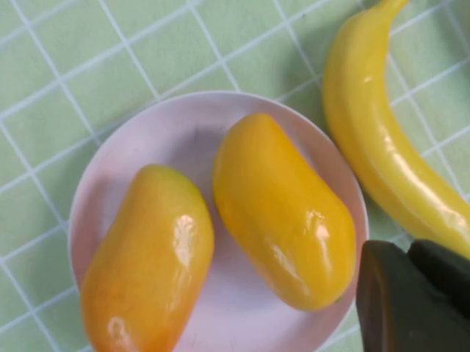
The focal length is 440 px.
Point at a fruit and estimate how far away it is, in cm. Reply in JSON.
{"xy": [149, 268], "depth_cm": 23.9}
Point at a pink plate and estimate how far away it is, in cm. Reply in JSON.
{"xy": [237, 317], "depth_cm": 29.7}
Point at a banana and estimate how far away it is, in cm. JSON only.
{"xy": [392, 172], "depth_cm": 25.4}
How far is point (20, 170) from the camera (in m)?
0.294
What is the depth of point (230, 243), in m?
0.294
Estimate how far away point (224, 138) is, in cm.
26.0
